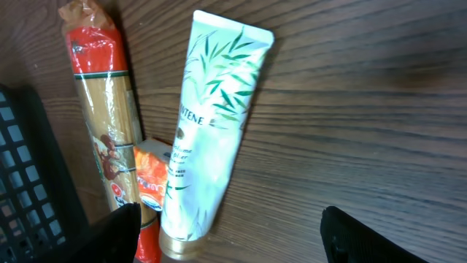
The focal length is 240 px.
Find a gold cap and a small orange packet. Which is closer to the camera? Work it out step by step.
Gold cap: at (182, 250), depth ≈ 21.5 cm
Small orange packet: at (153, 150), depth ≈ 23.6 cm
Comparison: 21.5 < 23.6
Answer: gold cap
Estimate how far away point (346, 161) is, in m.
0.153
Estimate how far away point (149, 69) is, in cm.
23.1
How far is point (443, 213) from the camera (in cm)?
13.2
